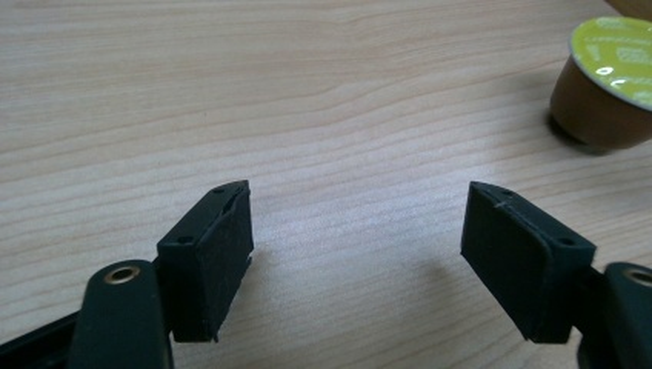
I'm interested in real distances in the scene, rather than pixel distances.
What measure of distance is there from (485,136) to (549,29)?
9.9 centimetres

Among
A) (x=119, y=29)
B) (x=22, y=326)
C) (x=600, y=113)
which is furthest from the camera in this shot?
(x=119, y=29)

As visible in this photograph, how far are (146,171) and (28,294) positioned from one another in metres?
0.052

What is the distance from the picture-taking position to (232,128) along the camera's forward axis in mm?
141

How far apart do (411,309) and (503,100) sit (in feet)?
0.361

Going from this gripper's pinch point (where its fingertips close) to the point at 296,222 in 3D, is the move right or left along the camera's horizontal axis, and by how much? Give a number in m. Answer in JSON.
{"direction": "left", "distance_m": 0.020}

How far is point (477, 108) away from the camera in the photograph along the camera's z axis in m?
0.153

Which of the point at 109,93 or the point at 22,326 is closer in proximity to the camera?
the point at 22,326

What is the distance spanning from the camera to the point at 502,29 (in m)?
0.186

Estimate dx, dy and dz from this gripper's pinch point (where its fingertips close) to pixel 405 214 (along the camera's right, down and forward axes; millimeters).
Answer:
(20, 4, 10)

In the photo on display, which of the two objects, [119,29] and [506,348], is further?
[119,29]

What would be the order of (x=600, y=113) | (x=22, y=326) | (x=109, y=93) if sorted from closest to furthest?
(x=22, y=326) < (x=600, y=113) < (x=109, y=93)

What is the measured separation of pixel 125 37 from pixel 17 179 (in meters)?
0.086

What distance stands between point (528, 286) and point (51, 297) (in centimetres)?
13.3

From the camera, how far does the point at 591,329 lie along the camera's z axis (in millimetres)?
62

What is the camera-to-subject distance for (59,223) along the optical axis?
0.115 m

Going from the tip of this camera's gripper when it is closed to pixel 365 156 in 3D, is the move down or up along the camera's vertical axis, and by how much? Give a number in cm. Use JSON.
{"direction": "up", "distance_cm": 1.9}

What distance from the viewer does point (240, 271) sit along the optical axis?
0.086m

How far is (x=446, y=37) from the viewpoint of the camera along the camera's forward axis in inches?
7.08

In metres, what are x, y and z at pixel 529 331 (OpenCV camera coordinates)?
(0.043, 0.031, 0.069)

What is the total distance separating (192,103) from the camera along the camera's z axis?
147mm

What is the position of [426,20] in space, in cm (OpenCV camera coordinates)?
(5.7, -9.3, 18.7)

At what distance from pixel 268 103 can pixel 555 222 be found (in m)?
0.117

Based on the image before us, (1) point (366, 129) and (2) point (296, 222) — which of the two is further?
(1) point (366, 129)

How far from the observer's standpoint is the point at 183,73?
0.513ft

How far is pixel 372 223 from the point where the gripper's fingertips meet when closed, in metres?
0.012

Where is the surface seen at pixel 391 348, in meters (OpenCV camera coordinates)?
(0.020, 0.049, 0.100)
